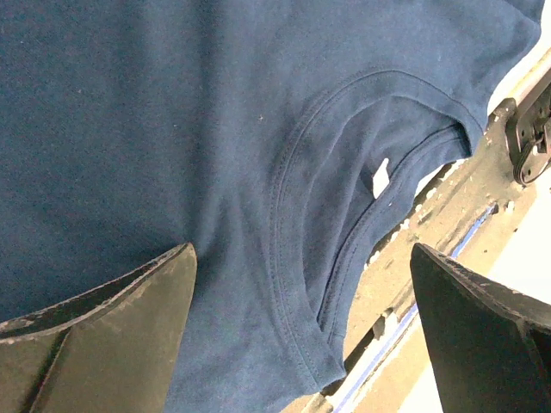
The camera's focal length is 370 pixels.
Tell me the distance between the camera and the surface at 290,217. I need it in inches. No need to be exact. Leave out the unit.

7

Can you tell me whether the surface at 263,203 or the surface at 325,282 is closer to the camera?

surface at 263,203

Tell me the distance from the viewpoint to the surface at 506,177. I need it in inches. No need to be exact. Leave out the unit.

12

Is the surface at 228,155 more in the foreground than the surface at 20,120?

no

Kindly provide the distance between the surface at 263,203 and the surface at 33,64. I need it in inches. No need to be exact. Leave out the unit.

4

Please report the distance between the lens and the surface at 33,64. I need it in inches. No need to be exact. Leave out the unit.

5

